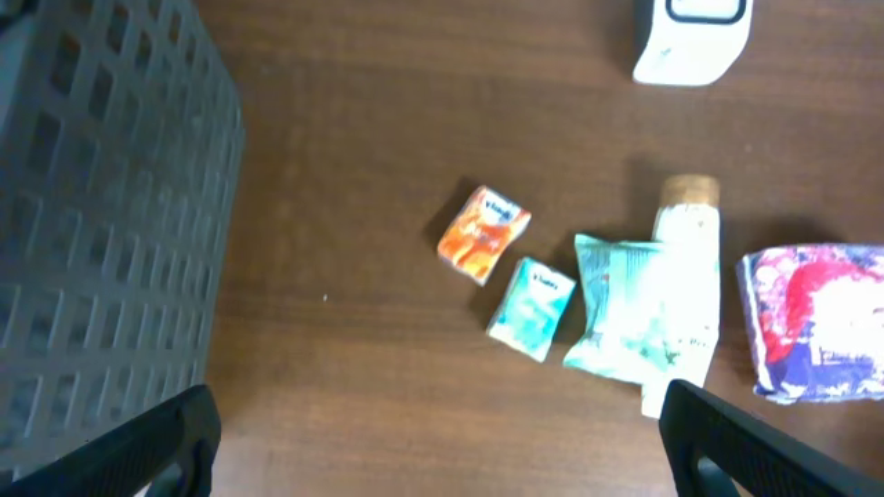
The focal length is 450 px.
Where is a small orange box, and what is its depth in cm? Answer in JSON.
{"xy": [482, 231], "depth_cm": 39.7}
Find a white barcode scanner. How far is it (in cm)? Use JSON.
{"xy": [692, 33], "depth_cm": 40.4}
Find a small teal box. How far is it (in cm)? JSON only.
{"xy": [532, 309], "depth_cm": 38.0}
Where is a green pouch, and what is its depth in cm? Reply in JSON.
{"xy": [618, 320], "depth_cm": 36.5}
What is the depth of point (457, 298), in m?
0.410
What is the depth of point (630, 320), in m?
0.367
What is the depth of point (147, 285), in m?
0.277
